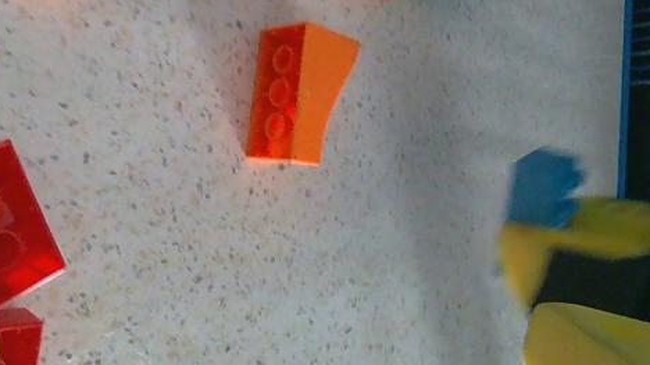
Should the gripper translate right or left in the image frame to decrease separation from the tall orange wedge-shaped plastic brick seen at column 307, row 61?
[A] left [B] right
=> B
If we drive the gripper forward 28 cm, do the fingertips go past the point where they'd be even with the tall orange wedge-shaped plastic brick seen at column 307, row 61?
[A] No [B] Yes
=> B
